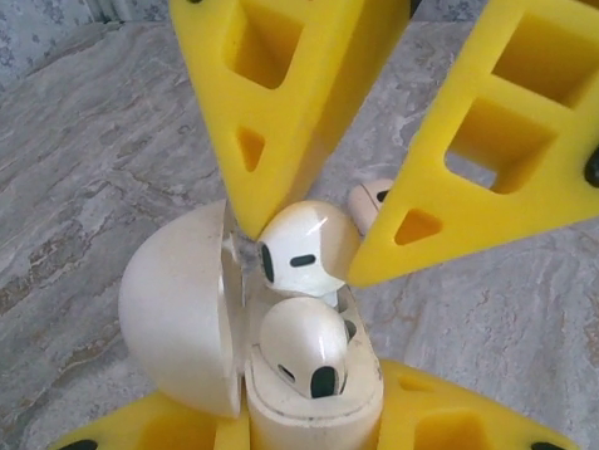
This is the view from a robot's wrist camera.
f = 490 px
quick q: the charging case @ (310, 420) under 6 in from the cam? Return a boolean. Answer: True
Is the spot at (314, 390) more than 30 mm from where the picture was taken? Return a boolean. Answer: True
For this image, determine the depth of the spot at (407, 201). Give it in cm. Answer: 6.7 cm
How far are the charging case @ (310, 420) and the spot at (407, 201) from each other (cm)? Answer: 3.1 cm
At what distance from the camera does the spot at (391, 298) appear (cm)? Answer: 33.4 cm
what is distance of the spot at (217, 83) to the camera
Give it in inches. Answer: 2.8 in
